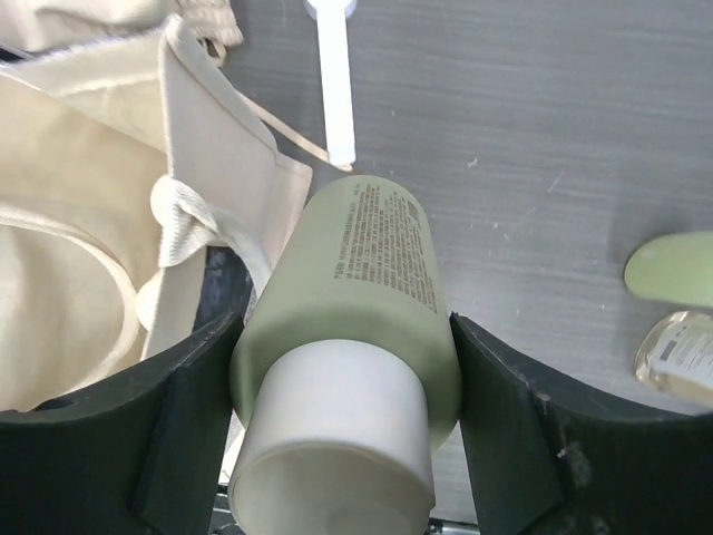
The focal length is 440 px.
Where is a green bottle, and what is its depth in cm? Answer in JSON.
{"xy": [345, 372], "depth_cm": 10.3}
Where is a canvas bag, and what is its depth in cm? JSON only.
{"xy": [137, 162], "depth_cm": 39.1}
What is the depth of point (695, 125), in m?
0.46
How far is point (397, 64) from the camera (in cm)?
47.2
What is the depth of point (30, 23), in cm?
36.3
